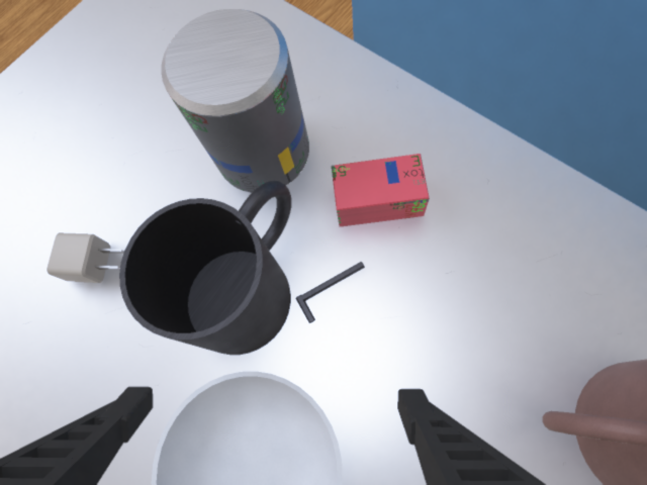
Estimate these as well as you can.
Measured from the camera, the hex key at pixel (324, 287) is 32 centimeters away.
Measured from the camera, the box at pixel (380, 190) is 31 centimeters away.
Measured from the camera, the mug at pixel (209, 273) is 33 centimeters away.
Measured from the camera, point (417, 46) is 81 centimeters away.
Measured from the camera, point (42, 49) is 42 centimeters away.
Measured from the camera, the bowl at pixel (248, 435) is 29 centimeters away.
